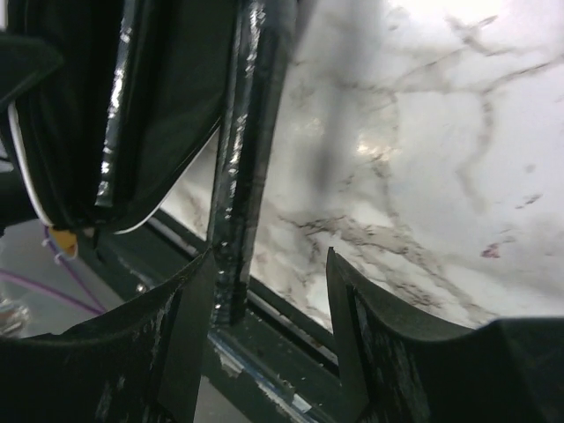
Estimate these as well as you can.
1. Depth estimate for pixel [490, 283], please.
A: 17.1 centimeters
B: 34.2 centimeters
A
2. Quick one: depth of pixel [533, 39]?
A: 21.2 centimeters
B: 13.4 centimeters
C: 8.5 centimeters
B
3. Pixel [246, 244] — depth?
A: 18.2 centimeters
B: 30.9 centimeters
A
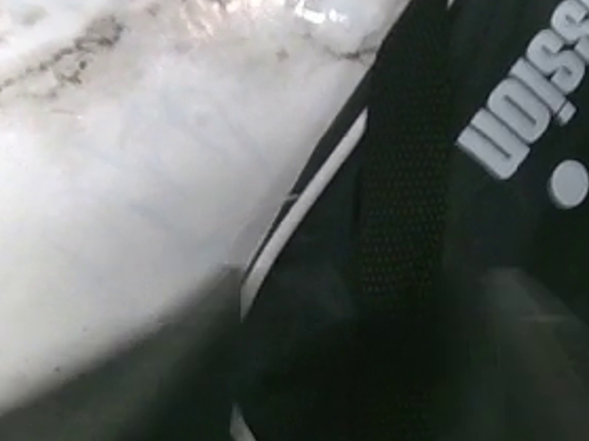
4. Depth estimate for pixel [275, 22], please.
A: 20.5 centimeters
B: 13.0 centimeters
A
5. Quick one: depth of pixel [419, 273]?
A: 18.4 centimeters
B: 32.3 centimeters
A
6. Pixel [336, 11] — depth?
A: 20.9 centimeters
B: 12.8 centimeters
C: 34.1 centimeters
A
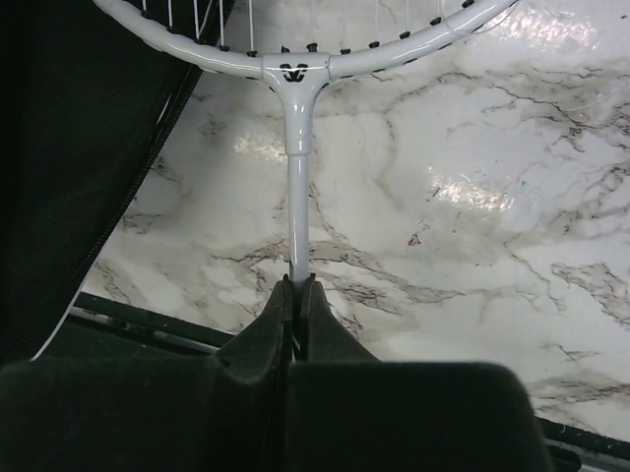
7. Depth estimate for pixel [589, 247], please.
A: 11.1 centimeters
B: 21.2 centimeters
B
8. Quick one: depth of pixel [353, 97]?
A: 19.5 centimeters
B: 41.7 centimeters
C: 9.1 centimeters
A
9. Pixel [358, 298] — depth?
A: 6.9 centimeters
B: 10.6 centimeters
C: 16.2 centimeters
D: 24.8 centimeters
D
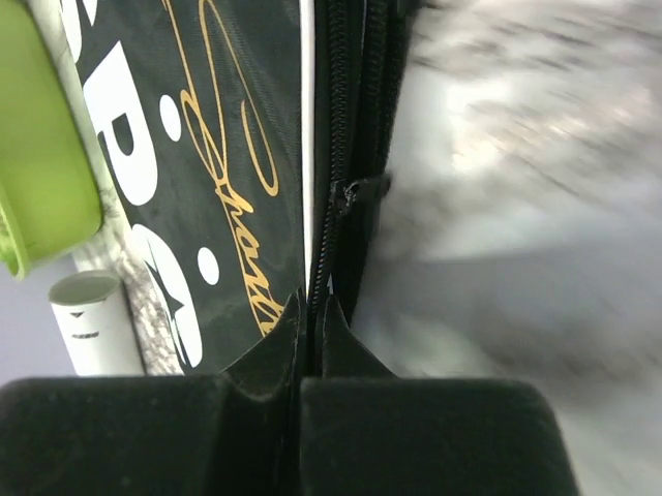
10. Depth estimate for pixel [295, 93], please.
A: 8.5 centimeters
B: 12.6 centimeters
B
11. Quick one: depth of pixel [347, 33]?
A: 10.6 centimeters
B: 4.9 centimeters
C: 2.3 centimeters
A
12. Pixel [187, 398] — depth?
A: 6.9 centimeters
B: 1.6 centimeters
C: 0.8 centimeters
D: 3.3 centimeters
D
